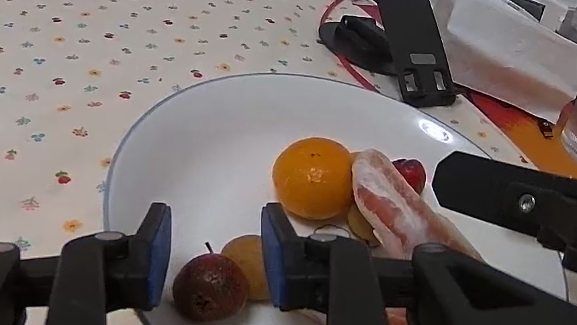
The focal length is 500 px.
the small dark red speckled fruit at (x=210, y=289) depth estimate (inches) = 6.2
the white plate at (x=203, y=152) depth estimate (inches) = 9.2
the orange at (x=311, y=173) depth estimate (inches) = 8.5
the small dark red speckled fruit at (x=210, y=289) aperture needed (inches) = 1.0
